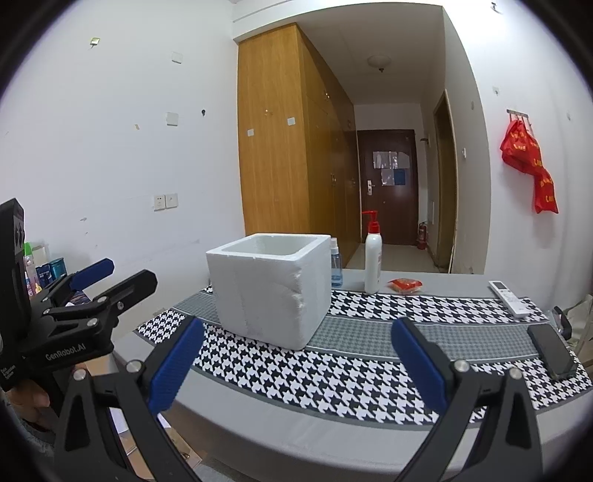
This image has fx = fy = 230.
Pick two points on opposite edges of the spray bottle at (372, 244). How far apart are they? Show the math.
True span ≈ 20.2 cm
Edge pixels: (371, 210), (374, 293)
Span in pixels = √((374 − 371)² + (293 − 210)²) = 83 px
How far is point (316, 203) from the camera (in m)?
1.780
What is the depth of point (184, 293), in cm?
133.9
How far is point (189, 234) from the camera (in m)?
1.362
